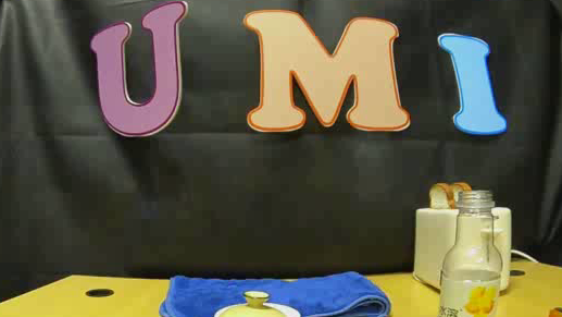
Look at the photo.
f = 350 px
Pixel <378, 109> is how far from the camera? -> About 71.8 cm from the camera.
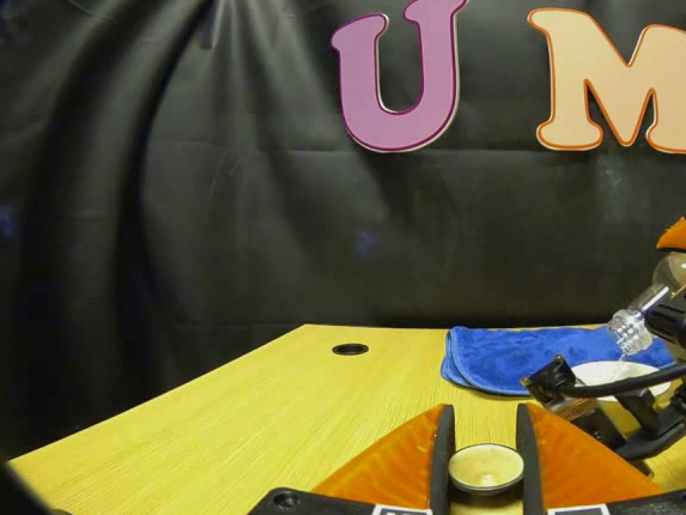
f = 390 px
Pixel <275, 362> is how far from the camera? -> About 50.6 cm from the camera.
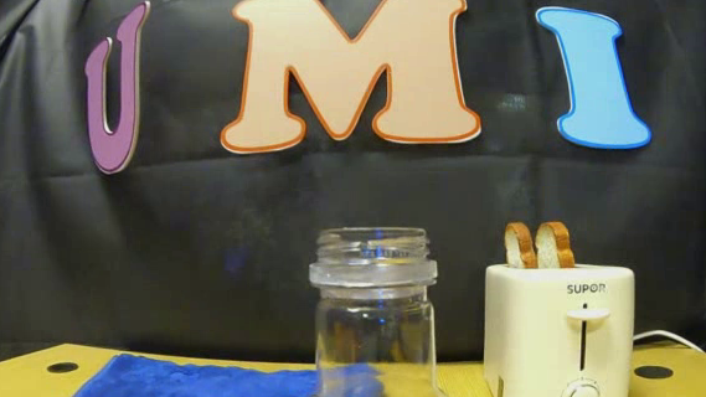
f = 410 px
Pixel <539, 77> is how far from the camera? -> About 54.3 cm from the camera.
